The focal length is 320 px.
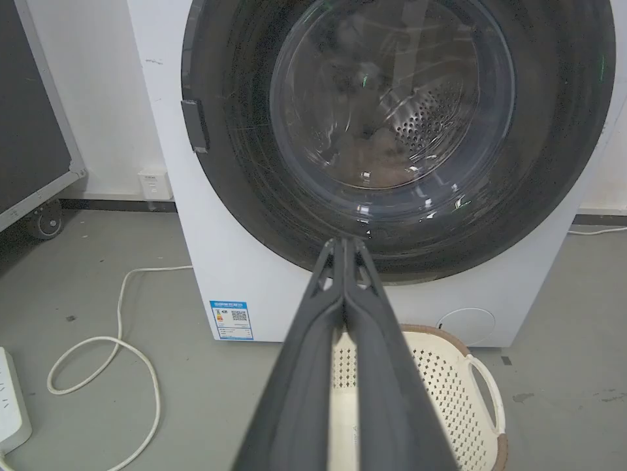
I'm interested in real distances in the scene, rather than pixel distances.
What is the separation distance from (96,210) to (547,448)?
1.474 metres

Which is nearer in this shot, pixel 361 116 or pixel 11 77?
pixel 361 116

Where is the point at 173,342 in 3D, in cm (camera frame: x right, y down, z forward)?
(-29.9, 23.0, 72.0)

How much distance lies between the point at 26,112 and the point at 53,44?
206 millimetres

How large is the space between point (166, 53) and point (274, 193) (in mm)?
207

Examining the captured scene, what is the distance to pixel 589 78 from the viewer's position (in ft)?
0.981

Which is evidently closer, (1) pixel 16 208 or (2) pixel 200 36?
(2) pixel 200 36

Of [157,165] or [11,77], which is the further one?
[157,165]

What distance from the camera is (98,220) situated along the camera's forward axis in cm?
118.0

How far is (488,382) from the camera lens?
41.5 centimetres

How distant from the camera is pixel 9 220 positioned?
35.17 inches

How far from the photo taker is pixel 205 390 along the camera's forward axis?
62.2cm

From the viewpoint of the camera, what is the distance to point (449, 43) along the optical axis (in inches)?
14.22

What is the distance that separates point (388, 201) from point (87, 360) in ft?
2.258

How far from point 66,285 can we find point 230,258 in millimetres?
628

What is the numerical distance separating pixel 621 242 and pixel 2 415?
162.2 centimetres

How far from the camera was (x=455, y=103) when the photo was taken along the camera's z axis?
1.329 ft

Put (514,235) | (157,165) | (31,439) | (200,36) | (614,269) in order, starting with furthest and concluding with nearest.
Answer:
(157,165), (614,269), (31,439), (514,235), (200,36)

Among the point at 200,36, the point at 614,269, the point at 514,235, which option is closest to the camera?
the point at 200,36

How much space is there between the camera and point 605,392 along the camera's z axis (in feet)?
1.813

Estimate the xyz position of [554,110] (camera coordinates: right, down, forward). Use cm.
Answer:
(27.6, -14.3, 32.9)

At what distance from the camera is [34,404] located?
62.0 centimetres

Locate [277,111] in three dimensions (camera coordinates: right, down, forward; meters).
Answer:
(-0.048, -0.163, 0.424)
